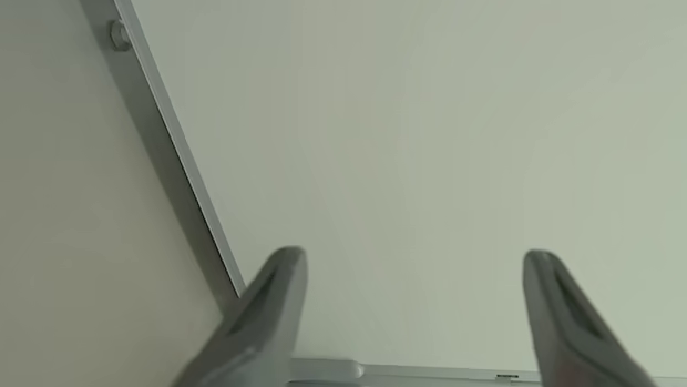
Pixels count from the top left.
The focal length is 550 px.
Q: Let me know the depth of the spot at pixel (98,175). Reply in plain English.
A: I'd say 676 millimeters.
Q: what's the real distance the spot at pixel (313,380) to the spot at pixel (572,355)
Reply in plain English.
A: ~900 millimeters
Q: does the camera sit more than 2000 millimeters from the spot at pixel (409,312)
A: no
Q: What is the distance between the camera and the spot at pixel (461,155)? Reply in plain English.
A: 628 millimeters.
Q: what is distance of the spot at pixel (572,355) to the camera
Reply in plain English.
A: Somewhere near 73 millimeters.
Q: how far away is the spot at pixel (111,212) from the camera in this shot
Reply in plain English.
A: That's 693 millimeters.
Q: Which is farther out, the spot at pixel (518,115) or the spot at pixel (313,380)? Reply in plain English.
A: The spot at pixel (313,380) is the more distant one.
